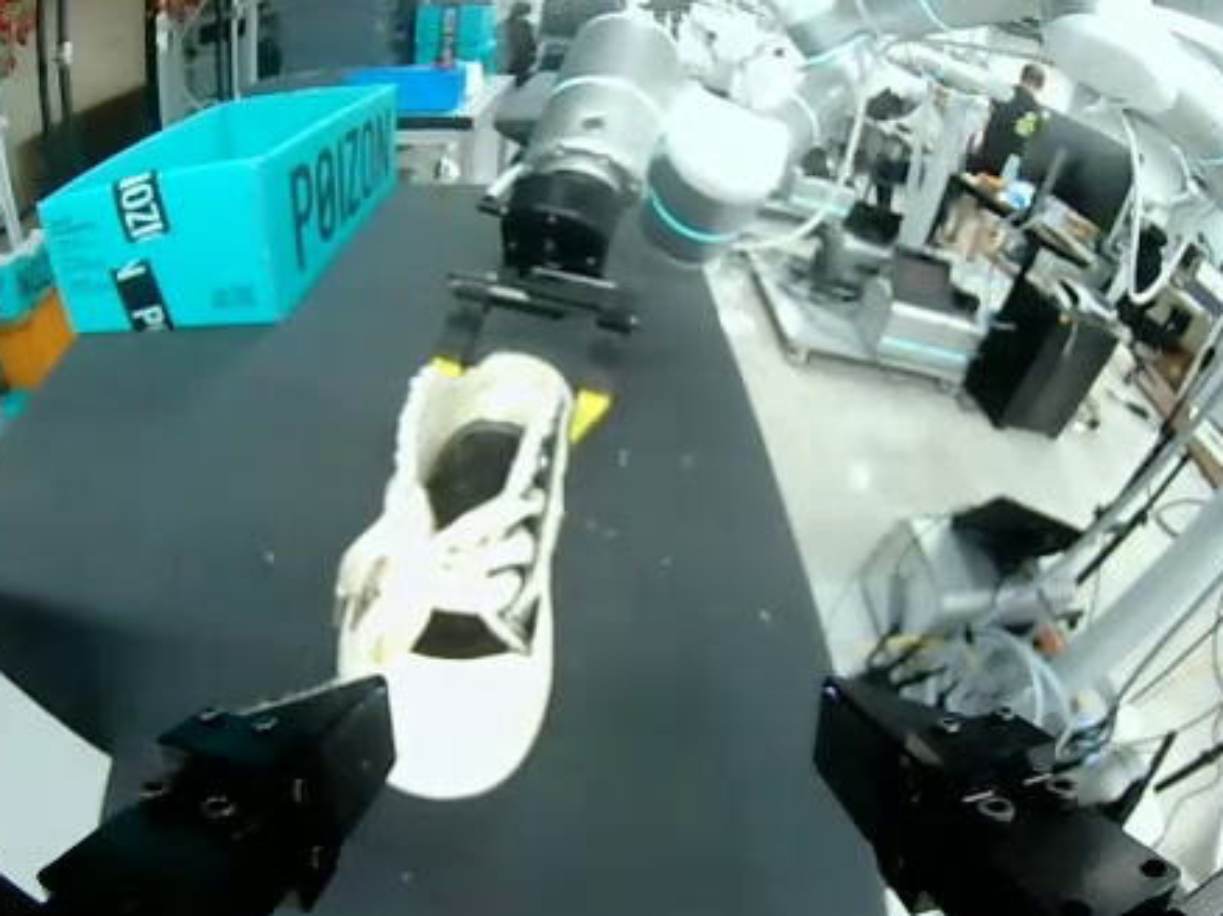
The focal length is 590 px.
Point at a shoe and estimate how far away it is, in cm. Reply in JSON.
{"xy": [448, 618], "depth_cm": 22.9}
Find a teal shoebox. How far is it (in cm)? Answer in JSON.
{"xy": [216, 216], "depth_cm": 37.2}
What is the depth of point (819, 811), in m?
0.246
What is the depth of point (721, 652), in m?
0.306
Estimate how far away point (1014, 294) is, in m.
1.802
